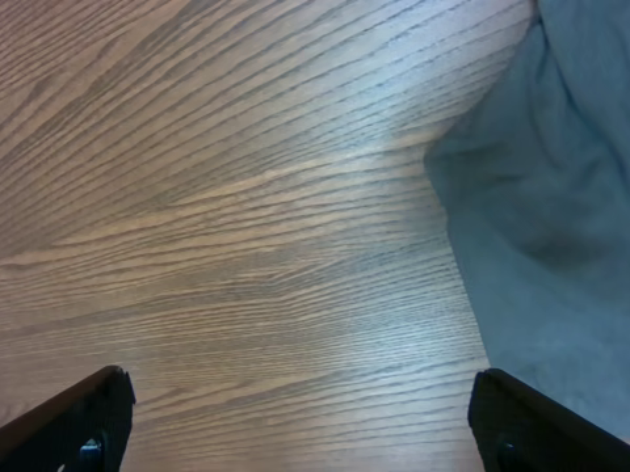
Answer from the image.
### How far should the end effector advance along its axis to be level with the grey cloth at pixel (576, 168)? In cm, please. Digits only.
14.1

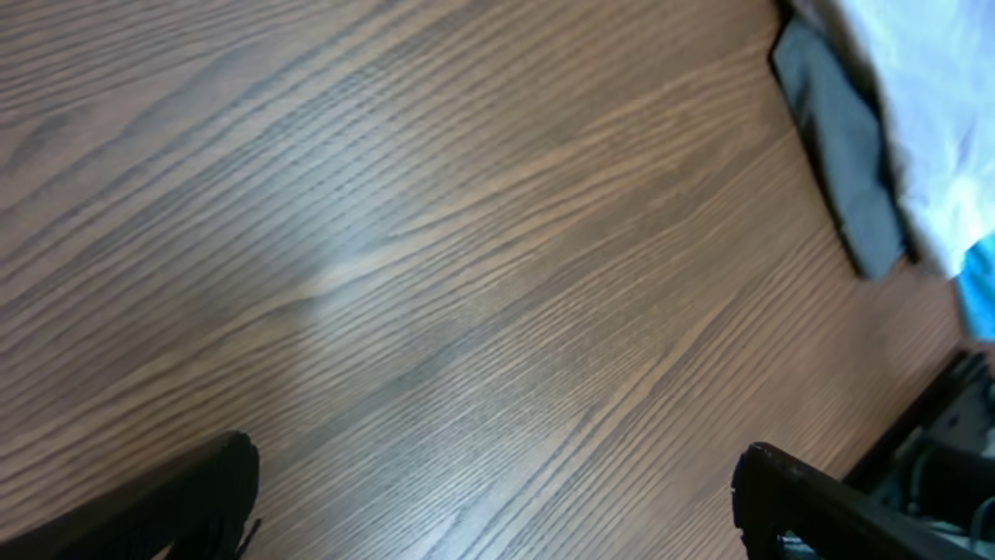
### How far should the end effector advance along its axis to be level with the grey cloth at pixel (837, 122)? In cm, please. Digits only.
34.1

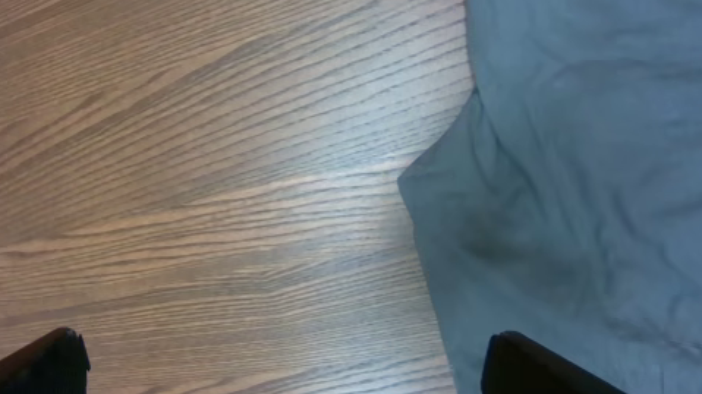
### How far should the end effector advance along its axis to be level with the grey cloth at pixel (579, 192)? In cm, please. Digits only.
21.0

